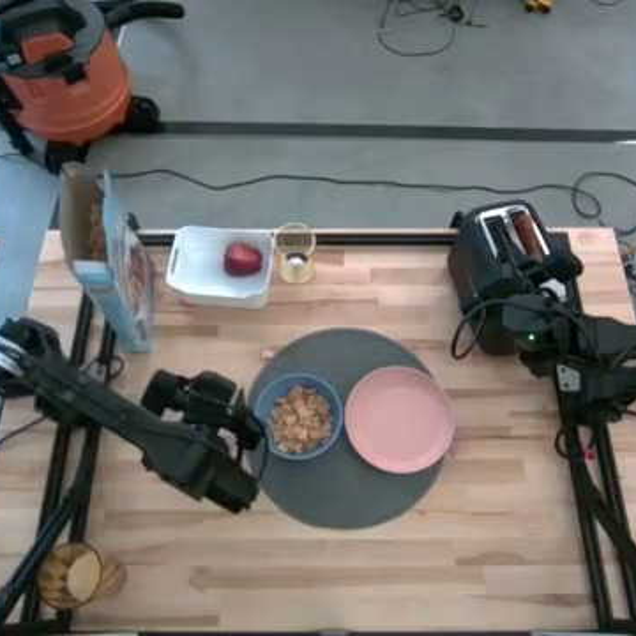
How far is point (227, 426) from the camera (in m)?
0.83
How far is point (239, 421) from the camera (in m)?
0.83
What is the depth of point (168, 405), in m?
0.82
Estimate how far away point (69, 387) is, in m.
0.64
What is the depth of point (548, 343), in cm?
75.9
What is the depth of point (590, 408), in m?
0.91
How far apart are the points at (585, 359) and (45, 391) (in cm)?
68.2
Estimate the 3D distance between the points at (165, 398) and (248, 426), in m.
0.13
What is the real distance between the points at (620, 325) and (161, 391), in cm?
64.8
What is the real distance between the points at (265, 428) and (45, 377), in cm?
31.6
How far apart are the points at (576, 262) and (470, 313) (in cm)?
17.3
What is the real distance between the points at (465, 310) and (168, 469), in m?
0.51
